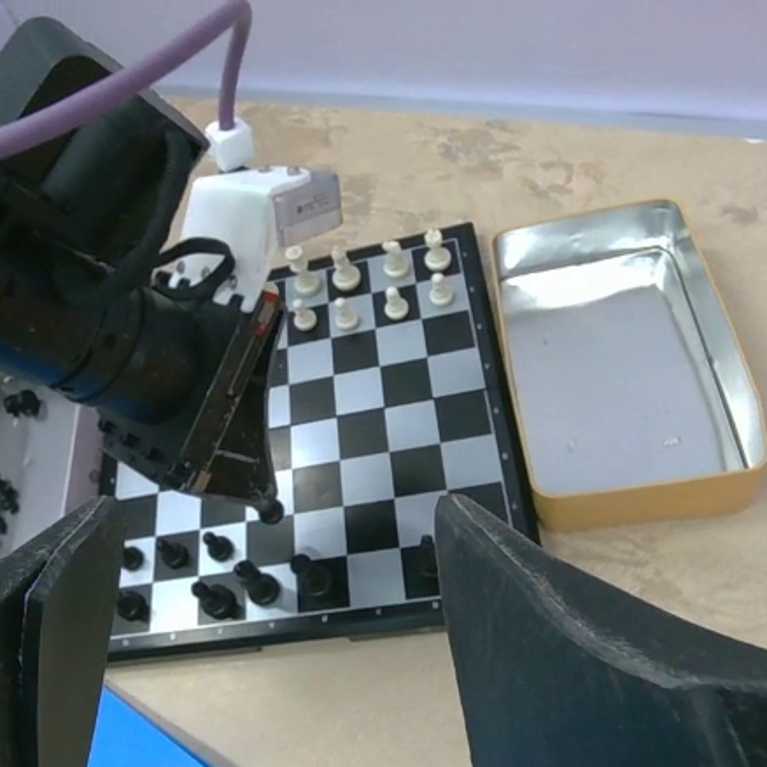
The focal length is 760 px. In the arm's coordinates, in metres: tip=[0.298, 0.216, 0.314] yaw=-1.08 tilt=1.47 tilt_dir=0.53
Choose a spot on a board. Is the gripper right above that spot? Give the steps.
Board: pixel (393, 433)
Spot straight below the gripper: (473, 762)
Gap right in the image ~ -0.023 m
Gap up in the image ~ 0.189 m
Image right, in the arm's axes = (cos(yaw), sin(yaw)) = (cos(-1.08), sin(-1.08)) = (0.471, -0.882)
Image up, in the arm's axes = (-sin(yaw), cos(yaw)) = (0.882, 0.471)
Move = gap right * image right + gap up * image up = -0.023 * (0.471, -0.882) + 0.189 * (0.882, 0.471) = (0.156, 0.109) m
New position = tip + move = (0.298, 0.216) + (0.156, 0.109) = (0.454, 0.325) m
Length of the move = sqrt(0.156**2 + 0.109**2) = 0.190 m
Lined up (within 0.02 m)? 0.190 >= 0.02, so no
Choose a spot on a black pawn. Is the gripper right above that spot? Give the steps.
Black pawn: pixel (263, 587)
Spot straight below the gripper: (473, 762)
Gap right in the image ~ -0.106 m
Gap up in the image ~ 0.097 m
Image right, in the arm's axes = (cos(yaw), sin(yaw)) = (cos(-1.08), sin(-1.08)) = (0.471, -0.882)
Image up, in the arm's axes = (-sin(yaw), cos(yaw)) = (0.882, 0.471)
Move = gap right * image right + gap up * image up = -0.106 * (0.471, -0.882) + 0.097 * (0.882, 0.471) = (0.036, 0.139) m
New position = tip + move = (0.298, 0.216) + (0.036, 0.139) = (0.334, 0.355) m
Length of the move = sqrt(0.036**2 + 0.139**2) = 0.144 m
Lined up (within 0.02 m)? 0.144 >= 0.02, so no
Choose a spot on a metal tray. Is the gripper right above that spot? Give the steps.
Metal tray: pixel (629, 377)
Spot straight below the gripper: (473, 762)
Gap right in the image ~ 0.122 m
Gap up in the image ~ 0.210 m
Image right, in the arm's axes = (cos(yaw), sin(yaw)) = (cos(-1.08), sin(-1.08)) = (0.471, -0.882)
Image up, in the arm's axes = (-sin(yaw), cos(yaw)) = (0.882, 0.471)
Move = gap right * image right + gap up * image up = 0.122 * (0.471, -0.882) + 0.210 * (0.882, 0.471) = (0.243, -0.009) m
New position = tip + move = (0.298, 0.216) + (0.243, -0.009) = (0.541, 0.207) m
Length of the move = sqrt(0.243**2 + (-0.009)**2) = 0.243 m
Lined up (within 0.02 m)? 0.243 >= 0.02, so no
